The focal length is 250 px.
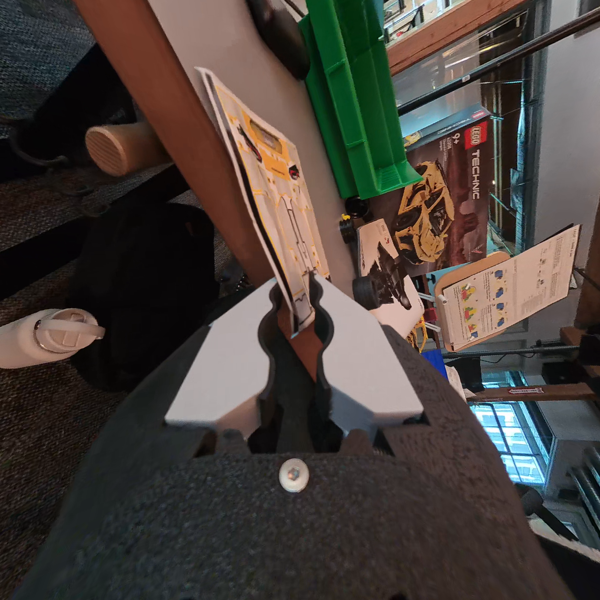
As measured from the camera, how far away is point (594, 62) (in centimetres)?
262.8

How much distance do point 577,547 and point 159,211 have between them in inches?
25.64

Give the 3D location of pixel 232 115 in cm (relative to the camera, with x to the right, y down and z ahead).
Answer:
(-3.3, -9.0, 12.3)

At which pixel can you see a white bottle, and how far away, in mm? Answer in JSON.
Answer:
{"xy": [42, 337], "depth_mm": 430}

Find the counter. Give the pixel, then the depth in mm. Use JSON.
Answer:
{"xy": [182, 130], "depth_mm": 118}

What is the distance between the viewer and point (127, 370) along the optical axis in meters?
0.375

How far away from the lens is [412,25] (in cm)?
443.4

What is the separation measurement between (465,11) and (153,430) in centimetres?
287.0

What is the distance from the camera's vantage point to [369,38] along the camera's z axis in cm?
40.9

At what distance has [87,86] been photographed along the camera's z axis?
1.043 ft

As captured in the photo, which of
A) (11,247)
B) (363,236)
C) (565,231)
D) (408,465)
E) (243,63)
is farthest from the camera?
(565,231)

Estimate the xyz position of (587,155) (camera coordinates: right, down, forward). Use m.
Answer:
(3.532, -1.777, 3.088)

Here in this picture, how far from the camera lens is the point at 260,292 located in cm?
11.6

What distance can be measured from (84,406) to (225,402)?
82.1cm

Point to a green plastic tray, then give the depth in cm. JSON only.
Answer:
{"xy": [353, 107], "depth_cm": 27.4}

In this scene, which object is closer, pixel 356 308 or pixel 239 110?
pixel 356 308

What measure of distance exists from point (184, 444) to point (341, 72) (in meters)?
0.346

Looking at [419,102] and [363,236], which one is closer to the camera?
[363,236]

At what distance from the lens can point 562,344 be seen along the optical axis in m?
4.671

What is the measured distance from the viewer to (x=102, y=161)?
5.33 inches
